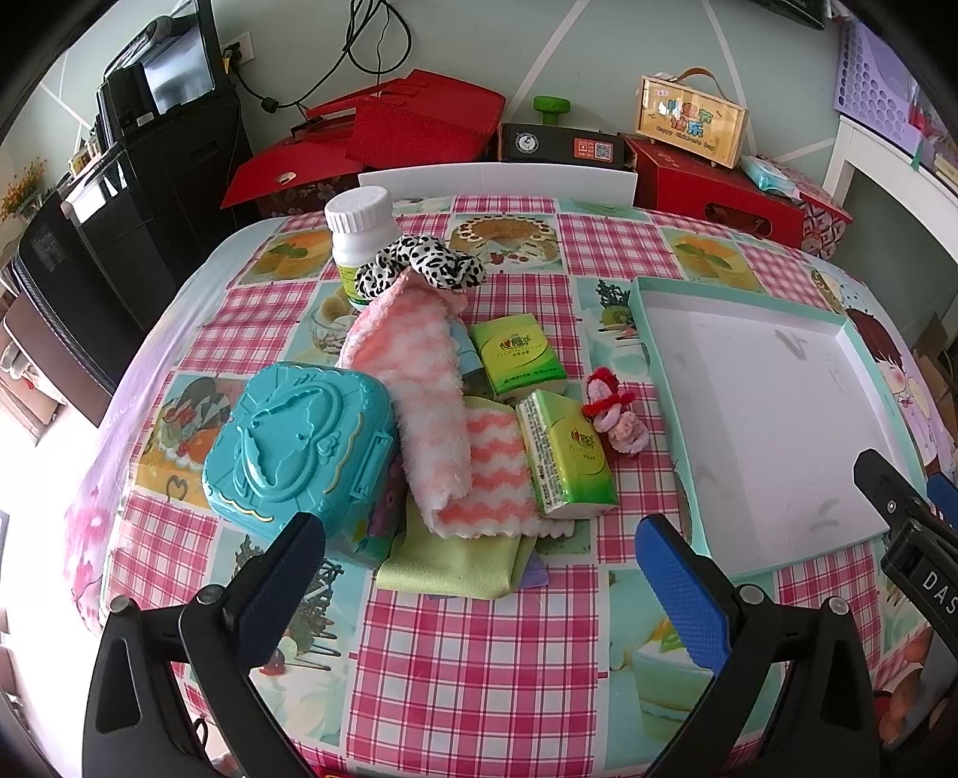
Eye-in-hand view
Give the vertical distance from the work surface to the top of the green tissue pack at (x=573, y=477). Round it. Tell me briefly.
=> It reaches 4 cm.
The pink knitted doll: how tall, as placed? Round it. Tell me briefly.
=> Its top is 4 cm up.
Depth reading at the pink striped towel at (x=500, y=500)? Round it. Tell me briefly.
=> The camera is 17 cm from the pink striped towel at (x=500, y=500).
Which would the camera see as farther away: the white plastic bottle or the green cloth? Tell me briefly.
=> The farther one is the white plastic bottle.
